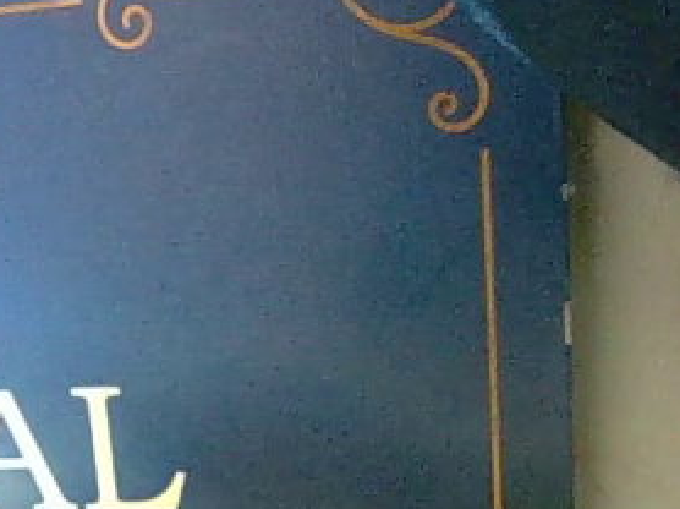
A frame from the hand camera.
(1) So is the point at <187, 422> further from the camera than 200mm, would you say?
1) Yes
2) No
Solution: 2) No
(2) Give the 3D distance separating the point at <661, 488> and the point at <277, 201>.
1) 4mm
2) 9mm
3) 43mm
4) 20mm
Solution: 3) 43mm
(3) How far away from the viewer does the point at <277, 201> sit?
1) 40mm
2) 86mm
3) 185mm
4) 18mm
Solution: 2) 86mm
(4) how far is it the point at <187, 422> to the point at <108, 135>
1) 43mm
2) 27mm
Solution: 2) 27mm
(5) What distance is the point at <116, 497> from the camera at?
1) 88mm
2) 167mm
Solution: 1) 88mm
(6) Tell me the distance from the viewpoint to the point at <108, 135>.
1) 25mm
2) 85mm
3) 156mm
4) 47mm
Solution: 2) 85mm
(7) At what distance from the camera does the point at <661, 488> appear?
1) 174mm
2) 46mm
3) 90mm
4) 337mm
Solution: 3) 90mm
(8) Report the point-to-point distance between the point at <192, 241> and the point at <480, 209>.
1) 26mm
2) 71mm
3) 43mm
4) 118mm
Solution: 1) 26mm
